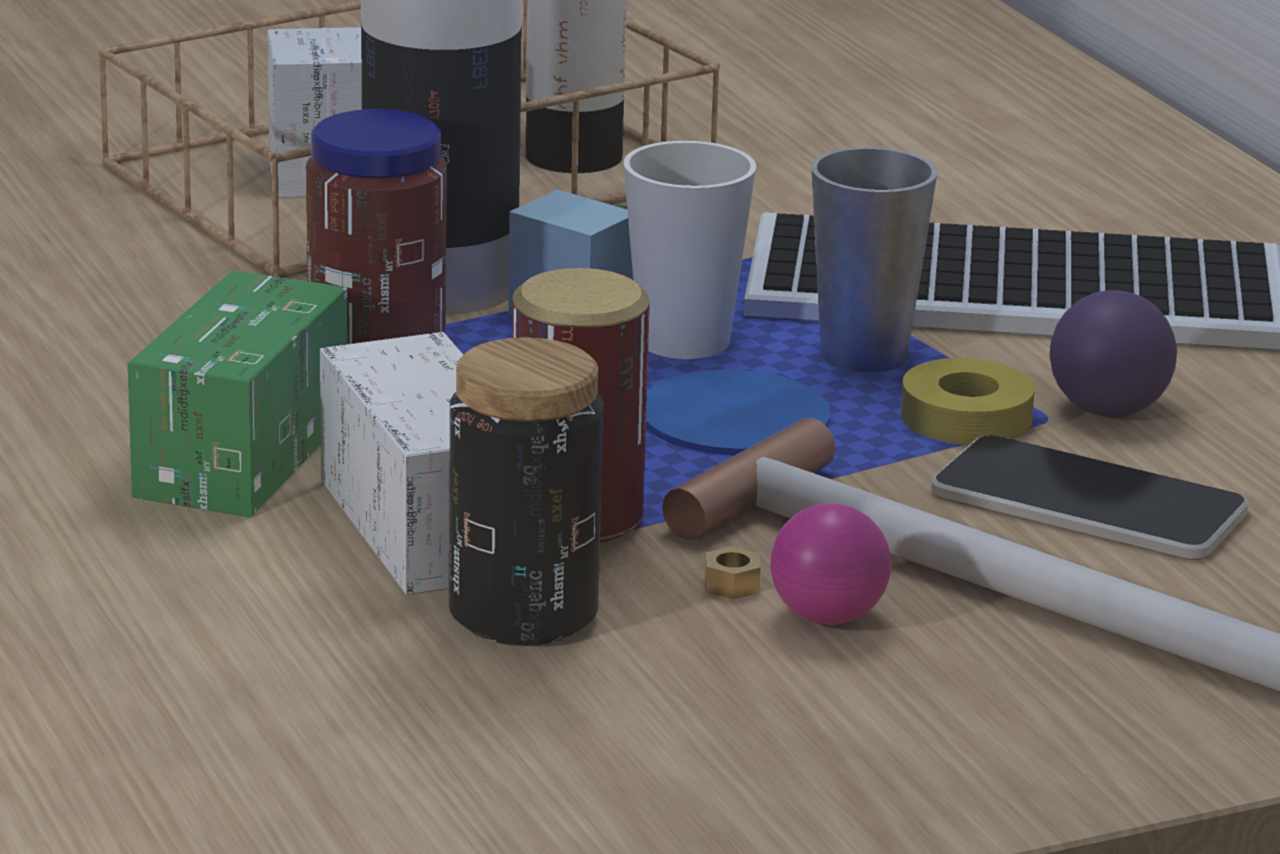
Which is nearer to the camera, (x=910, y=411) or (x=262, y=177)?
(x=910, y=411)

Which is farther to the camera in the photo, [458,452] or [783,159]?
[783,159]

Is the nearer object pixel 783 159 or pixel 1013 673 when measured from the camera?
pixel 1013 673

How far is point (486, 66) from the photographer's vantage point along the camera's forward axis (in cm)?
206.7

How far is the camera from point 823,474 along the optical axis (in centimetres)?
194.2

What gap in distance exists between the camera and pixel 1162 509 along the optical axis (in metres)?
1.897

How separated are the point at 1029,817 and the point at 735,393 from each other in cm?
44.4

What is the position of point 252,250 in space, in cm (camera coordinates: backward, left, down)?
(-219.8, 22.3, -10.2)

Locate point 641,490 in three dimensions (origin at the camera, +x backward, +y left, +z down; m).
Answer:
(-1.871, -0.001, 0.031)

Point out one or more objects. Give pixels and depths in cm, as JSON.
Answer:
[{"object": "jar", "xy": [379, 221], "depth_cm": 198.3}, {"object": "nut", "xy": [732, 572], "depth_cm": 180.9}]

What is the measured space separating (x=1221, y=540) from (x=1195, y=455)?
10.4 cm

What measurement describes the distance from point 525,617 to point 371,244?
1.019 feet

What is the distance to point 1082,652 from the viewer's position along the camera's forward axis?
1774mm

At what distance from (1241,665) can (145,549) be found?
527 millimetres

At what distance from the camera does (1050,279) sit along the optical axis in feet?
7.033

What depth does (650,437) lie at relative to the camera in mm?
1978

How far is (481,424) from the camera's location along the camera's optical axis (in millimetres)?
1721

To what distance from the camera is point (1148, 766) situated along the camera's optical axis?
1.678m
